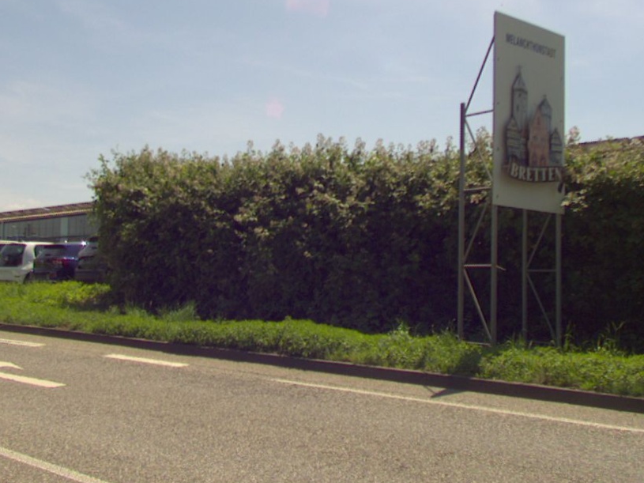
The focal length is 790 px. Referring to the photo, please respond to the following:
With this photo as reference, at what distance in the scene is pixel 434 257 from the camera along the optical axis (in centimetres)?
1230

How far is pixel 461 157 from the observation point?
1237 cm

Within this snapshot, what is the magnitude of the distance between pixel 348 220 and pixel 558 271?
10.2ft

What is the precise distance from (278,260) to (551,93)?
490 centimetres

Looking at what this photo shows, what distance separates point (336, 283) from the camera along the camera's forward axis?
471 inches

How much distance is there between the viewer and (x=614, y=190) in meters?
11.0

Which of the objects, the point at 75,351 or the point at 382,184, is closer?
the point at 75,351

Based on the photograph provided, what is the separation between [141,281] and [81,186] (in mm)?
3056

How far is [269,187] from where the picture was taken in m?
14.3

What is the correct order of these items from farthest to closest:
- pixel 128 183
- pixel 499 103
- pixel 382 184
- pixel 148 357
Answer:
pixel 128 183
pixel 382 184
pixel 148 357
pixel 499 103

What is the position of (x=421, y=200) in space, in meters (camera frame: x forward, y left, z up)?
(12.18, -1.48, 0.61)

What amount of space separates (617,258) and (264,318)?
5.28 metres

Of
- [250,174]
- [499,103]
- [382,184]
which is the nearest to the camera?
[499,103]

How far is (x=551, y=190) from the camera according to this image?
34.4ft

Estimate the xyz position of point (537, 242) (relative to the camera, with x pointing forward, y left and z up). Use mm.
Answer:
(11701, -3031, -6)

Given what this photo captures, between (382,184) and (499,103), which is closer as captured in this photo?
(499,103)

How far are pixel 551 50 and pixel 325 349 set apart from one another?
482 centimetres

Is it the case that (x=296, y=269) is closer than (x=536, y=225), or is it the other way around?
(x=536, y=225)

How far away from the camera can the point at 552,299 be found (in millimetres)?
11445

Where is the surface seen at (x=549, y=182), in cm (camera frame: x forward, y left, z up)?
(1033, -283, 73)

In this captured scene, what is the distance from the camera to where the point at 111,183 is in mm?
16296

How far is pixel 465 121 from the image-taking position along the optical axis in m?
10.1

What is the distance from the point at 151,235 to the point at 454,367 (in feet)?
26.8
